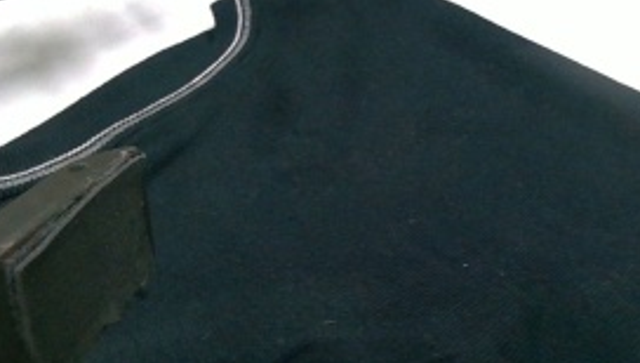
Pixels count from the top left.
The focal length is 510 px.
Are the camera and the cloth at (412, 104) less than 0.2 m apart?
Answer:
nope
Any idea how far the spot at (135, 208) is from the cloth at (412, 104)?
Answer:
A string stretched from the spot at (135, 208) to the cloth at (412, 104) would measure 0.187 m.
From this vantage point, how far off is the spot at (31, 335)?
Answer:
Seen from the camera, the spot at (31, 335) lies at a depth of 0.065 m.
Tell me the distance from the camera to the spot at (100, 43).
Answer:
The depth of the spot at (100, 43) is 0.324 m.
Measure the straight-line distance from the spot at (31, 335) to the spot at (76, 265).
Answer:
The estimated distance from the spot at (76, 265) to the spot at (31, 335) is 0.011 m.
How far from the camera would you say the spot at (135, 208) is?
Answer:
Measured from the camera, the spot at (135, 208) is 0.090 m away.
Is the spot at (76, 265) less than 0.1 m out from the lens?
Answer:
yep
